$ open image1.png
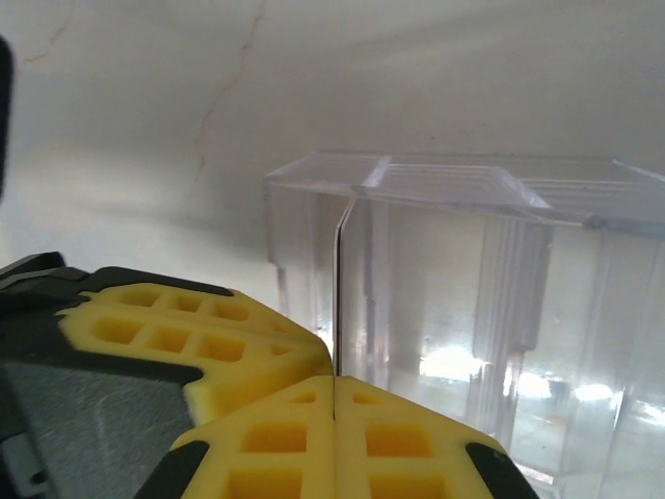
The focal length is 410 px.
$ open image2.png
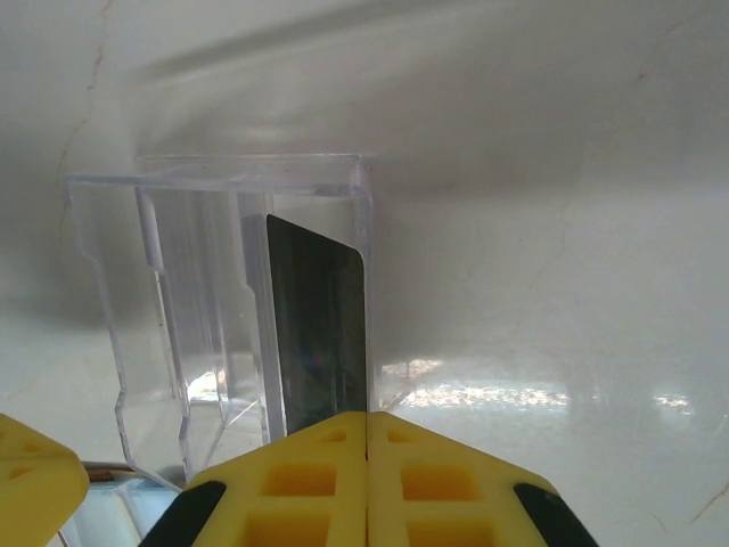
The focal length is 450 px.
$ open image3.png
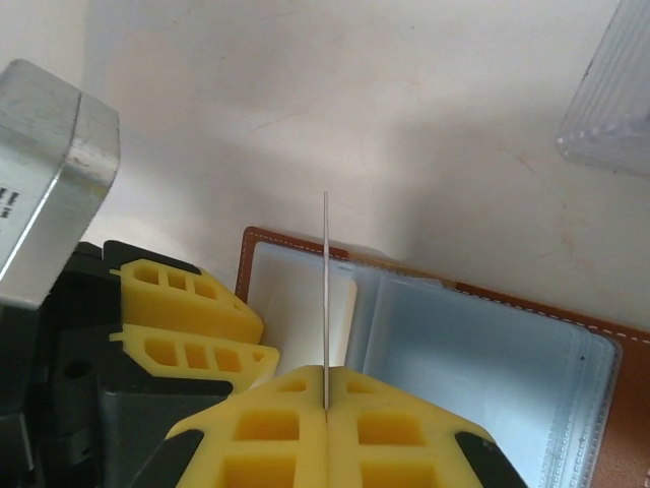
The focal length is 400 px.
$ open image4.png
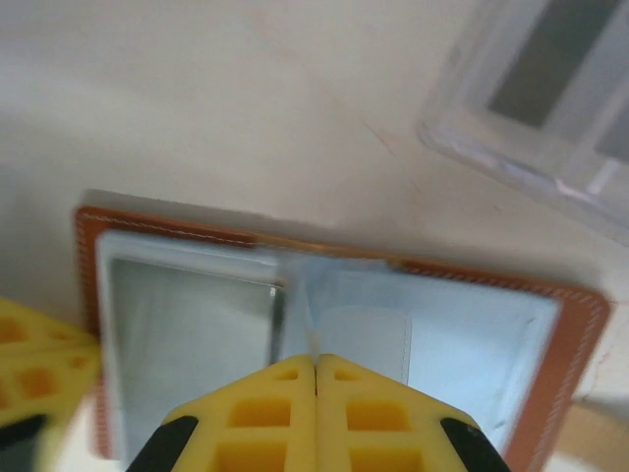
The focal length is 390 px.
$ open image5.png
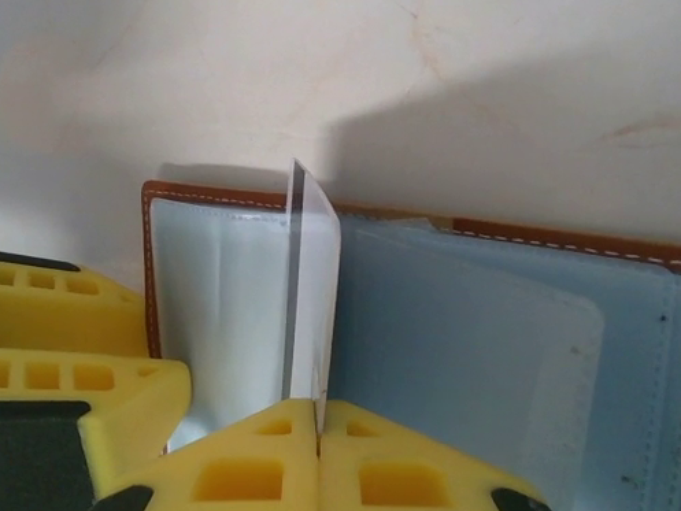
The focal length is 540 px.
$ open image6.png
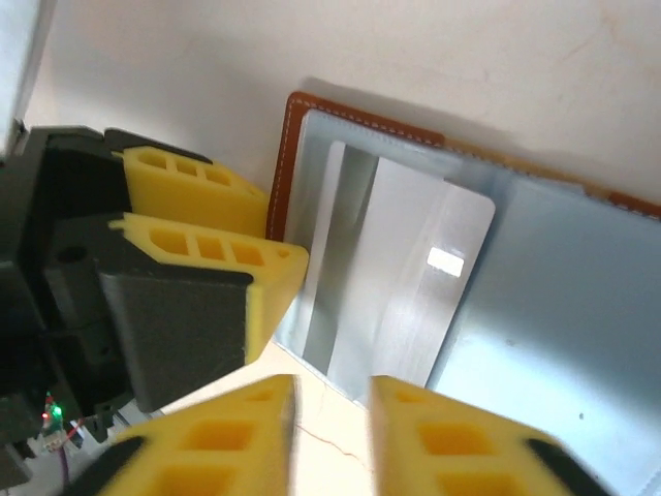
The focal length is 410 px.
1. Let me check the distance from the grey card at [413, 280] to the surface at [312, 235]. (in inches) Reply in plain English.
About 1.6 inches.
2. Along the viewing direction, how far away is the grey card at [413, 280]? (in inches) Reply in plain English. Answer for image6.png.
4.9 inches, roughly.
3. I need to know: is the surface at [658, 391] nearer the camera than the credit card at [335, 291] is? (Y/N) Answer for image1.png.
Y
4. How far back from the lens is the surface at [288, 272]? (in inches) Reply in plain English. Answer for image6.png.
Depth: 5.0 inches.
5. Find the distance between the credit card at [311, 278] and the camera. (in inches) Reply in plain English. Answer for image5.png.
It's roughly 4.7 inches from the lens.
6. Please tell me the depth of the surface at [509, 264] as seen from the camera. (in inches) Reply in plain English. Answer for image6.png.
Around 4.2 inches.
